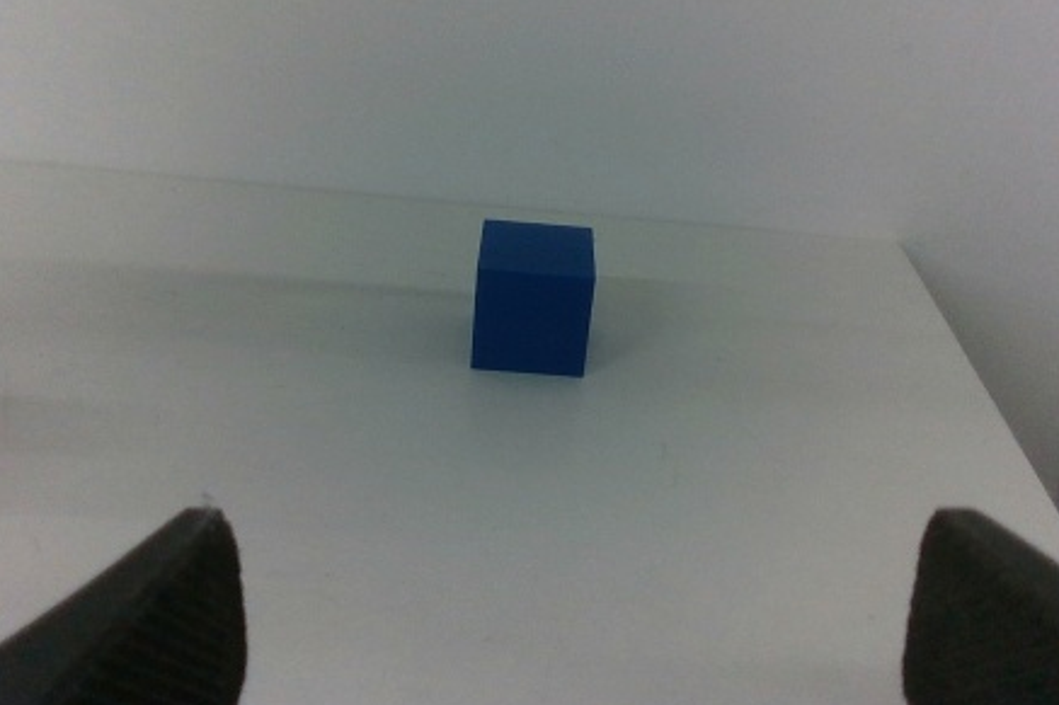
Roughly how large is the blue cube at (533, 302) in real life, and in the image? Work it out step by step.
True size: about 6.8 cm
Opposite edges: (528, 373), (540, 225)
Apparent size = sqrt((540 - 528)^2 + (373 - 225)^2) = 148 px
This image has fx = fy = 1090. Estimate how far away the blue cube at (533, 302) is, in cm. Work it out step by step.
Distance from the camera = focal length * true size / apparent size = 1090 * 6.8 / 148 = 50.1 cm
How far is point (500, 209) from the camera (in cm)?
65.0
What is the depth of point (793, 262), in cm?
62.4
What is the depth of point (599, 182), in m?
0.641
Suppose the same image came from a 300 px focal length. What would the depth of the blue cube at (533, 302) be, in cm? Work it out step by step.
Distance from the camera = focal length * true size / apparent size = 300 * 6.8 / 148 = 13.8 cm
